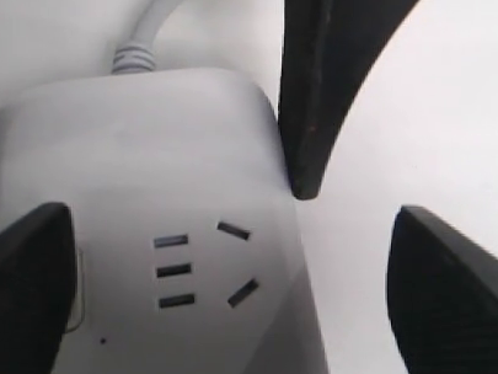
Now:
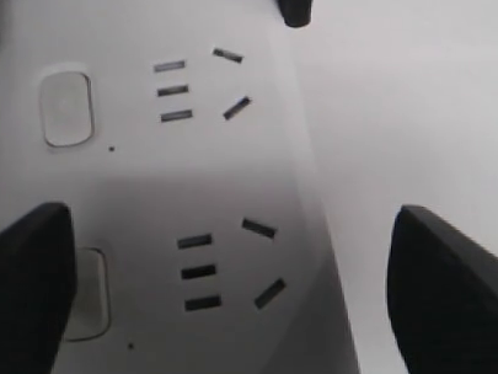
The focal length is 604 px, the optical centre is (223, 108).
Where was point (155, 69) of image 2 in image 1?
[153, 247]
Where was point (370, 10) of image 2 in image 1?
[375, 170]
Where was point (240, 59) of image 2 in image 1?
[245, 239]
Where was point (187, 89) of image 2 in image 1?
[187, 272]
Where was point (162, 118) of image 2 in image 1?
[159, 307]
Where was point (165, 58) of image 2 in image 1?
[164, 235]
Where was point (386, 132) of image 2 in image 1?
hidden
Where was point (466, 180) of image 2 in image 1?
hidden
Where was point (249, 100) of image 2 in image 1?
[254, 287]
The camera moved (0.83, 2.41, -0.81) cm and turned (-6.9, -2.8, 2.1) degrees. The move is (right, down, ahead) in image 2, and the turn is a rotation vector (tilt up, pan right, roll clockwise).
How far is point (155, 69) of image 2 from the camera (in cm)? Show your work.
In image 1: (153, 247)
Lens distortion: small
Corrected for the turn = (153, 247) rotated by (6.9, 2.8, -2.1) degrees = (188, 174)
Parallax in y = 174 − 69 = 105 px
Pixels from centre = 174 − 108 = 66 px
Depth = (focal length × move down − pixels from centre × move ahead) / parallax = (604 × 2.41 − 66 × (-0.81)) / 105 = (1455.64 − (-53.46)) / 105 = 1509.1 / 105 = 14.4 cm
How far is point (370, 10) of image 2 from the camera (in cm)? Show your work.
In image 1: (375, 170)
Lens distortion: small
Corrected for the turn = (375, 170) rotated by (6.9, 2.8, -2.1) degrees = (407, 91)
Parallax in y = 91 − 10 = 81 px
Pixels from centre = 91 − 108 = -17 px
Depth = (focal length × move down − pixels from centre × move ahead) / parallax = (604 × 2.41 − (-17) × (-0.81)) / 81 = (1455.64 − 13.77) / 81 = 1441.87 / 81 = 17.8 cm
